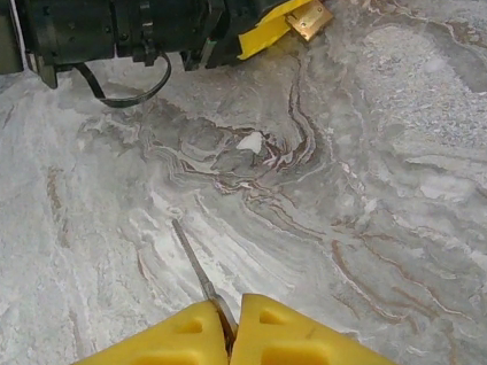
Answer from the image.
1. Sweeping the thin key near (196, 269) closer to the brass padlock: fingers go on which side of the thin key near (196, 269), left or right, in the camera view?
left
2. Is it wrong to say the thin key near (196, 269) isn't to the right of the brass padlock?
no
